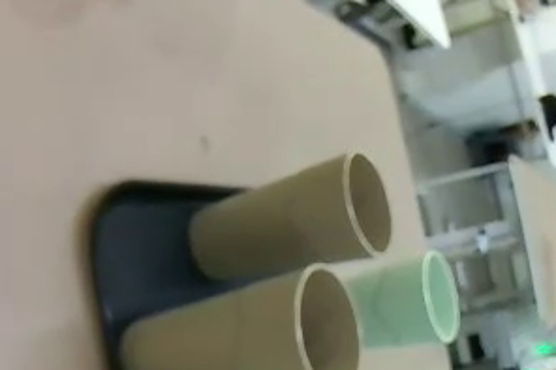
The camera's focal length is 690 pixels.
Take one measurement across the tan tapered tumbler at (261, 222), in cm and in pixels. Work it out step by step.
Actual size ≈ 17.0 cm
Opposite edges: (190, 236), (388, 200)
Size in the image = sqrt((388 - 190)^2 + (236 - 200)^2) = 201 px
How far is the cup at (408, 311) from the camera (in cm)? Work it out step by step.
Actual size ≈ 7.9 cm
Opposite edges: (395, 263), (418, 345)
Size in the image = sqrt((418 - 395)^2 + (345 - 263)^2) = 85 px
Depth = focal length * actual size / size in the image = 690 * 7.9 / 85 = 64.1 cm
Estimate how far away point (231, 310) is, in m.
0.437
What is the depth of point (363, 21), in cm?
359.0
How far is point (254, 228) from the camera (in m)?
0.543
